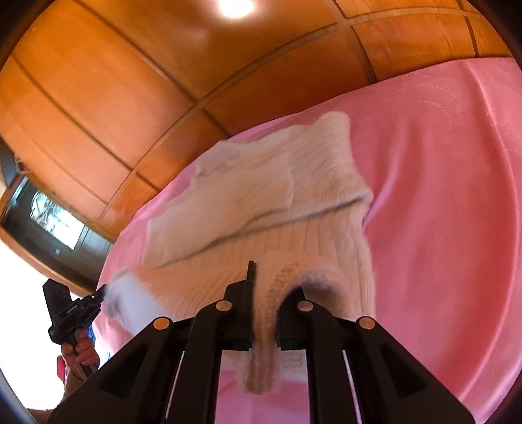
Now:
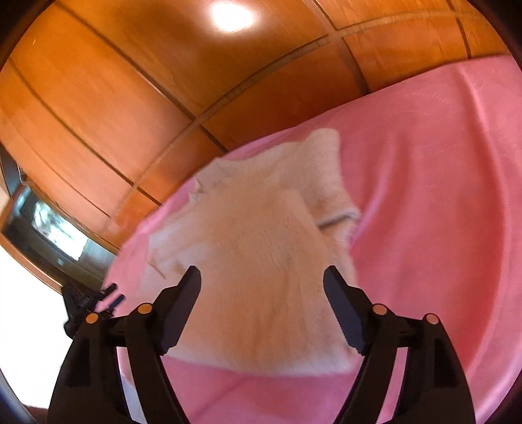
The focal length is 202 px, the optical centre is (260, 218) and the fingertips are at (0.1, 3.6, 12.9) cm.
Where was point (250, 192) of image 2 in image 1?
[257, 174]
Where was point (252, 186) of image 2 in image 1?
[258, 168]
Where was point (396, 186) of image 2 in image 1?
[408, 171]
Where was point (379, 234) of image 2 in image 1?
[393, 217]
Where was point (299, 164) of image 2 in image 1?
[308, 146]
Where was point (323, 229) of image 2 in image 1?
[336, 211]
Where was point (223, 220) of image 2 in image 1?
[227, 202]
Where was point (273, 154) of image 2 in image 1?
[280, 136]
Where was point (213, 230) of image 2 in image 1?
[216, 213]
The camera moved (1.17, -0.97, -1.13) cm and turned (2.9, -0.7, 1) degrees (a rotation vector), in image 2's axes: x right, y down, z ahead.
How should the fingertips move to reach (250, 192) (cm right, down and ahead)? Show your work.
In image 1: (257, 174)
Lens distortion: small
With the camera's turn undone = (257, 174) rotated by (-2.9, 0.7, -1) degrees = (259, 185)
Shift in x = 259 - 250 = 9 px, too small to triangulate
Estimated depth ≈ 30.5 cm
Right of the camera = (x - centre x) * depth / focal length = (250 - 260) * 30.5 / 202 = -1.5 cm
Down from the camera = (y - centre y) * depth / focal length = (192 - 218) * 30.5 / 202 = -3.9 cm
Offset = (right, down, depth) - fingertips = (-1.5, -3.9, 30.5) - (0.1, 3.6, 12.9) = (-1.6, -7.5, 17.6) cm
Between the fingers? no
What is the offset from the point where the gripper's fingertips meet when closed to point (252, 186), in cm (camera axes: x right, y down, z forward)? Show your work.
In image 1: (258, 168)
Lens distortion: small
With the camera's turn undone = (258, 168) rotated by (-2.9, 0.7, -1) degrees = (260, 179)
Shift in x = 260 - 252 = 8 px, too small to triangulate
Estimated depth ≈ 31.3 cm
Right of the camera = (x - centre x) * depth / focal length = (252 - 260) * 31.3 / 202 = -1.2 cm
Down from the camera = (y - centre y) * depth / focal length = (186 - 218) * 31.3 / 202 = -5.0 cm
Offset = (right, down, depth) - fingertips = (-1.2, -5.0, 31.3) - (0.1, 3.6, 12.9) = (-1.3, -8.6, 18.4) cm
Between the fingers? no
